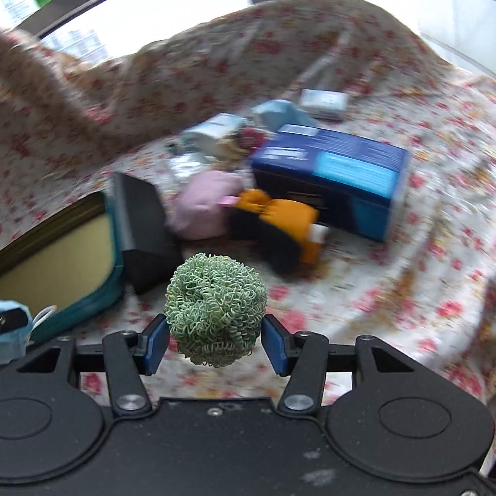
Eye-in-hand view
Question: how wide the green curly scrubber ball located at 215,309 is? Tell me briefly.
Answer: 4.2 cm

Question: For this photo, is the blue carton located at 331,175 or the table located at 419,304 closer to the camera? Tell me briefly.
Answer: Going with the table.

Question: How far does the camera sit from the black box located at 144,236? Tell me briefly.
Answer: Maybe 28.2 cm.

